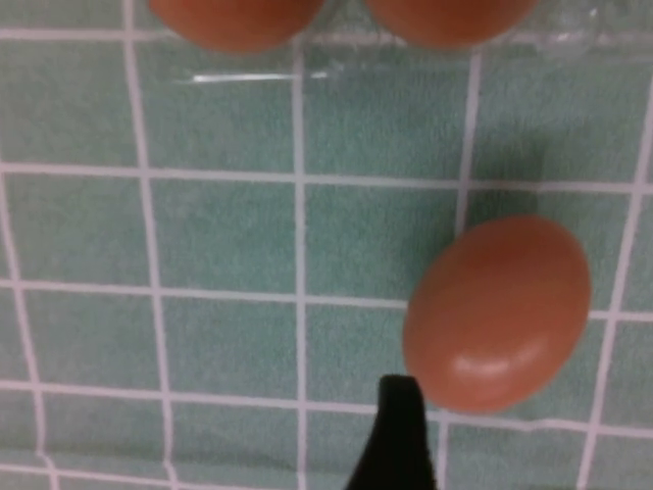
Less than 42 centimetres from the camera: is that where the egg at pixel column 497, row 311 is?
yes

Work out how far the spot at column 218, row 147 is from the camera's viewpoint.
~20.8 centimetres

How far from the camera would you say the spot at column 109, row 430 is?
~26.2 centimetres

